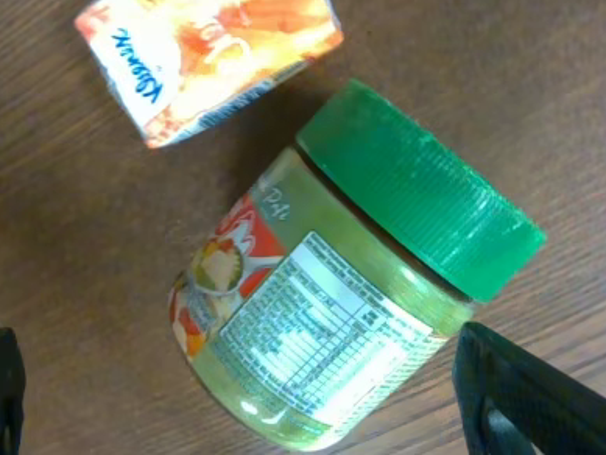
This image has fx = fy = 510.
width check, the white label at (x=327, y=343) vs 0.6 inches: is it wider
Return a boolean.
True

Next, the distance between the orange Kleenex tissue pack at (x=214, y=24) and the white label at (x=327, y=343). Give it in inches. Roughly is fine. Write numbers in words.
Four inches.

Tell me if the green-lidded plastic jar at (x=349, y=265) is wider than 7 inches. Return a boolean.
False

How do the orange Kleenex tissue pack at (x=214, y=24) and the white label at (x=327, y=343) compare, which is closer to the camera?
The white label.

